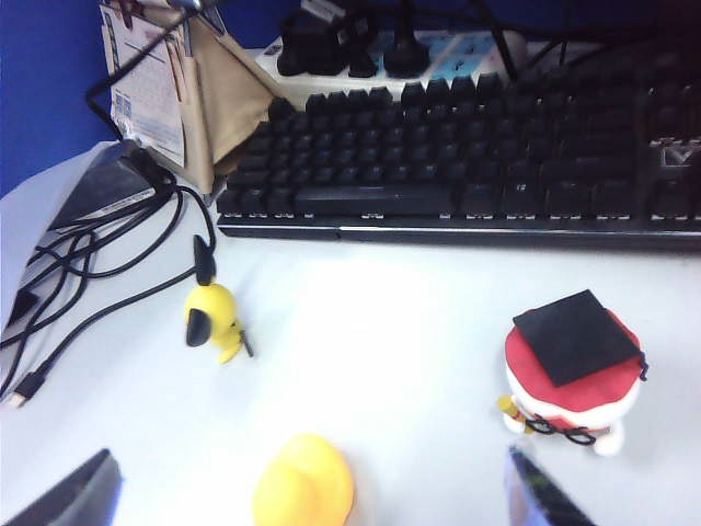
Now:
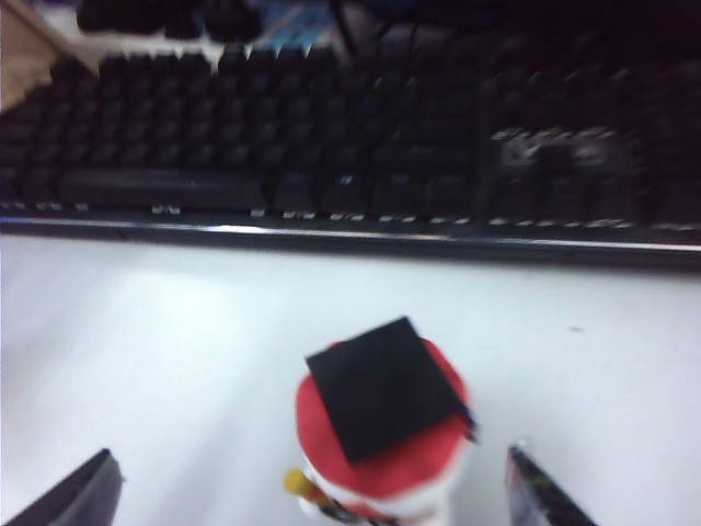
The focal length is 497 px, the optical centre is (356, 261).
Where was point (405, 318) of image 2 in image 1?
[588, 290]
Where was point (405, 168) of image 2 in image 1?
[572, 175]
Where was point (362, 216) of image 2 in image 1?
[533, 216]
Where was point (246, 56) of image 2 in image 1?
[424, 88]
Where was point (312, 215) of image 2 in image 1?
[491, 216]
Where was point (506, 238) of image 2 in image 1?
[665, 231]
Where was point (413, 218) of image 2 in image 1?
[580, 217]
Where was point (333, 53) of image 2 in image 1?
[499, 80]
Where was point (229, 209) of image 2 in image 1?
[422, 214]
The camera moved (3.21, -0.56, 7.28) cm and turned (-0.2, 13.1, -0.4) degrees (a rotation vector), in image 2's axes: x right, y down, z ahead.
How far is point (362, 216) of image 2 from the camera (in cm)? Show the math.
In image 1: (533, 216)
Lens distortion: small
With the camera's turn undone = (533, 216) rotated by (0.2, -13.1, 0.4) degrees = (413, 217)
Disparity in x = 413 - 362 = 51 px
Pixels from centre = 413 - 356 = 57 px
Depth = (focal length · move right - pixels from centre · move ahead) / disparity = (497 · 3.21 - 57 · 7.28) / 51 = (1595.37 - 414.96) / 51 = 1180.41 / 51 = 23.1 cm
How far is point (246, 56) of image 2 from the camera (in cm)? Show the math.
In image 1: (424, 88)
Lens distortion: small
With the camera's turn undone = (424, 88) rotated by (0.2, -13.1, 0.4) degrees = (311, 87)
Disparity in x = 311 - 246 = 65 px
Pixels from centre = 311 - 356 = -45 px
Depth = (focal length · move right - pixels from centre · move ahead) / disparity = (497 · 3.21 - (-45) · 7.28) / 65 = (1595.37 - (-327.6)) / 65 = 1922.97 / 65 = 29.6 cm
